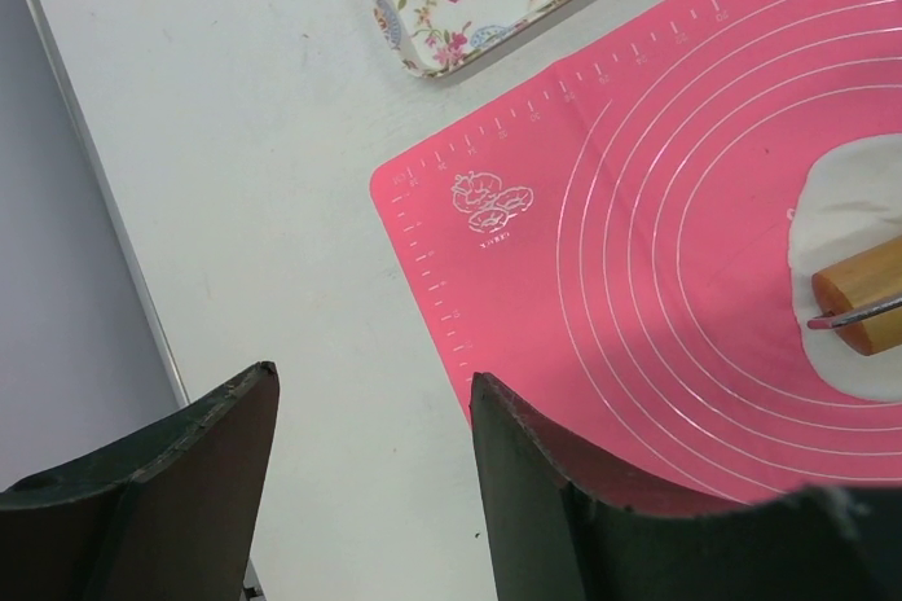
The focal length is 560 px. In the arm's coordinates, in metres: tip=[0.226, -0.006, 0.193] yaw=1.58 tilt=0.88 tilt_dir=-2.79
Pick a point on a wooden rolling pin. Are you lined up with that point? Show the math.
Wooden rolling pin: pixel (891, 271)
Spot straight below the gripper: (504, 325)
Error right in the image ≈ 0.165 m
Error up in the image ≈ 0.031 m
Image right, in the arm's axes = (cos(yaw), sin(yaw)) = (cos(1.58), sin(1.58)) = (-0.009, 1.000)
Image up, in the arm's axes = (-sin(yaw), cos(yaw)) = (-1.000, -0.009)
Move = error right · image right + error up · image up = 0.165 · (-0.009, 1.000) + 0.031 · (-1.000, -0.009) = (-0.032, 0.165) m
New position = tip + move = (0.226, -0.006) + (-0.032, 0.165) = (0.194, 0.159) m
Distance to move = √((-0.032)² + 0.165²) = 0.168 m
Lined up (within 0.02 m)? 0.168 ≥ 0.02, so no
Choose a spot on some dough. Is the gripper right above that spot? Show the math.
Dough: pixel (871, 194)
Spot straight below the gripper: (504, 325)
Error right in the image ≈ 0.167 m
Error up in the image ≈ 0.066 m
Image right, in the arm's axes = (cos(yaw), sin(yaw)) = (cos(1.58), sin(1.58)) = (-0.009, 1.000)
Image up, in the arm's axes = (-sin(yaw), cos(yaw)) = (-1.000, -0.009)
Move = error right · image right + error up · image up = 0.167 · (-0.009, 1.000) + 0.066 · (-1.000, -0.009) = (-0.068, 0.166) m
New position = tip + move = (0.226, -0.006) + (-0.068, 0.166) = (0.158, 0.160) m
Distance to move = √((-0.068)² + 0.166²) = 0.179 m
Lined up (within 0.02 m)? 0.179 ≥ 0.02, so no
